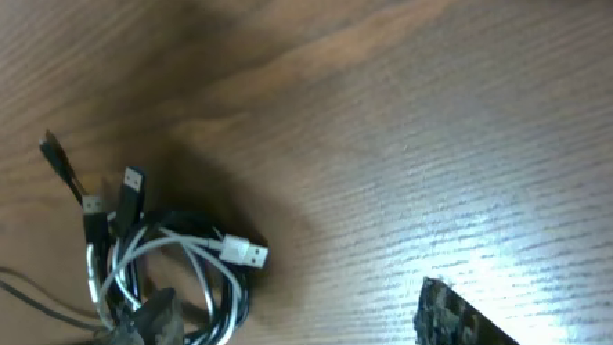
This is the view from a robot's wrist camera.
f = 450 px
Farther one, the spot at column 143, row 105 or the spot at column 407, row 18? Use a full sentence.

Checking the spot at column 143, row 105 against the spot at column 407, row 18, the farther from the camera turns out to be the spot at column 143, row 105.

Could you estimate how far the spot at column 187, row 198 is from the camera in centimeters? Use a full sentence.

The spot at column 187, row 198 sits 27.4 cm from the camera.

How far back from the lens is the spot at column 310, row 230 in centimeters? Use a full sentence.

The image puts the spot at column 310, row 230 at a depth of 24.2 cm.

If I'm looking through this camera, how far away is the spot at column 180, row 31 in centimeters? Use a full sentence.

The spot at column 180, row 31 lies at roughly 24.6 cm from the camera.

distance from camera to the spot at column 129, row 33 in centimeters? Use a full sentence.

The camera sees the spot at column 129, row 33 at a depth of 26.1 cm.

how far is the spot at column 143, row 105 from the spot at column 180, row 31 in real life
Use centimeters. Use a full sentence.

Between the spot at column 180, row 31 and the spot at column 143, row 105, the distance is 5.5 cm.

